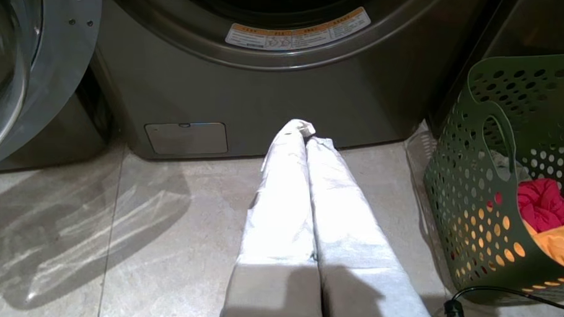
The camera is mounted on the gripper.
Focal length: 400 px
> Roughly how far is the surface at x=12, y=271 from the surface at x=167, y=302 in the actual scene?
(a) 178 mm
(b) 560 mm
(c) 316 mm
c
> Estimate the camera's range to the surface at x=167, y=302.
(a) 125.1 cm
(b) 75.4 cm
b
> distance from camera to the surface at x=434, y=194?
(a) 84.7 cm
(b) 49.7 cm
a
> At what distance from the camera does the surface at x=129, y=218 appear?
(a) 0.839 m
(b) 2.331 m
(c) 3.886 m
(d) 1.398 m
a
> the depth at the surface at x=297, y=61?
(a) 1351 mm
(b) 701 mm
b
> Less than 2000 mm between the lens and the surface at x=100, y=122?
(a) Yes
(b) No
a
